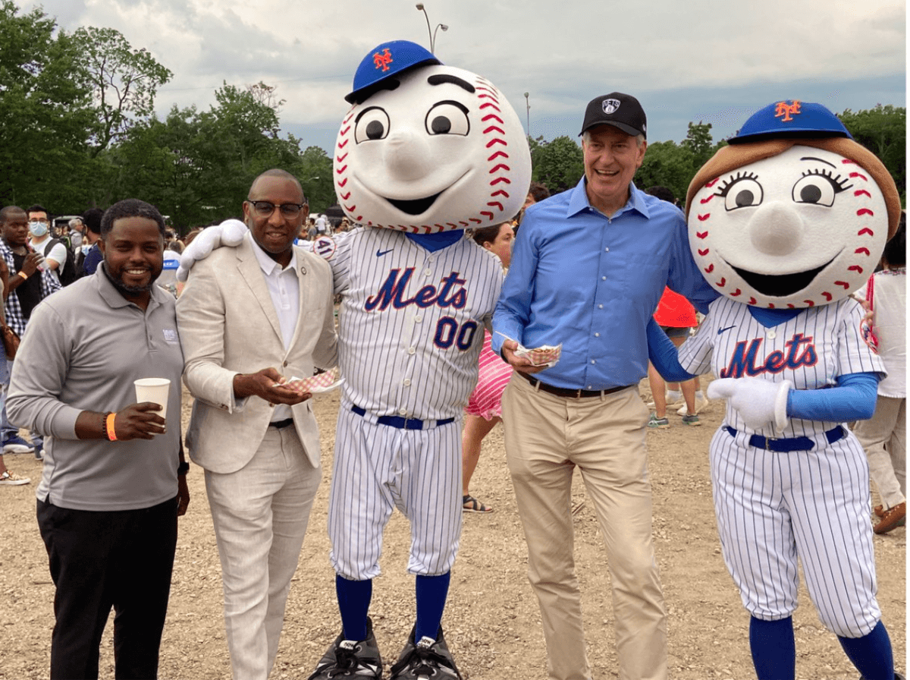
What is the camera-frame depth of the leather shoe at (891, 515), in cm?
540.2
